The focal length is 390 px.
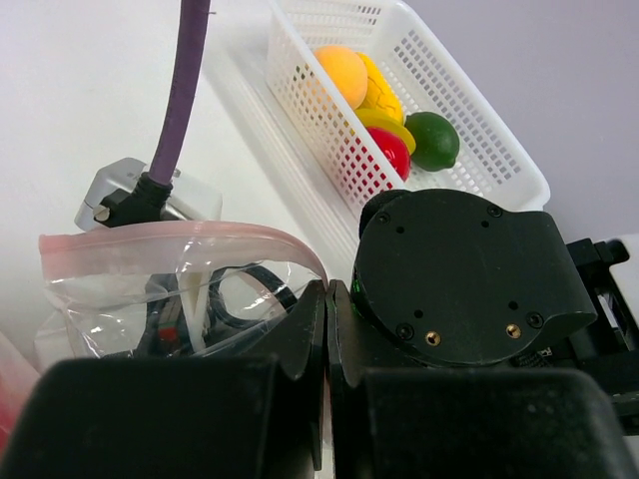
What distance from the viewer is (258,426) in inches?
1.29

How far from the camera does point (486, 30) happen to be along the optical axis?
0.616m

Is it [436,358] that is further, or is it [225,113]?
[225,113]

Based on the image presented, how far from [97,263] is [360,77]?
0.391 meters

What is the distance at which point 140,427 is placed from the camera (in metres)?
0.031

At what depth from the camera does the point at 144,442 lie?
0.098 feet

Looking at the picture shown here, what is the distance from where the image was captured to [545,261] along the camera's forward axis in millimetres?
113

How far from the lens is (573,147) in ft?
1.951

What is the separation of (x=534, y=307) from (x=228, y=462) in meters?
0.101

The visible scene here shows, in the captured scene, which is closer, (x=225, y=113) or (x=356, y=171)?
(x=356, y=171)

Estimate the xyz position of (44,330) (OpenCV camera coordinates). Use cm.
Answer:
(-18.3, 5.9, 25.2)

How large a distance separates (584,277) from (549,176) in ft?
1.770

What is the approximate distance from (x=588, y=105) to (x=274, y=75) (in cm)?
45.8

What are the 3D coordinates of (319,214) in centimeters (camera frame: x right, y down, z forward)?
(-0.6, -2.8, 42.1)

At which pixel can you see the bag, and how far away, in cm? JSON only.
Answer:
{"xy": [151, 270], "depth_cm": 13.5}

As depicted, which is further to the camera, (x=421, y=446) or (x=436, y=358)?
(x=436, y=358)

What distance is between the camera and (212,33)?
0.473 meters

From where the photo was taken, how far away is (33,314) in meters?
0.256
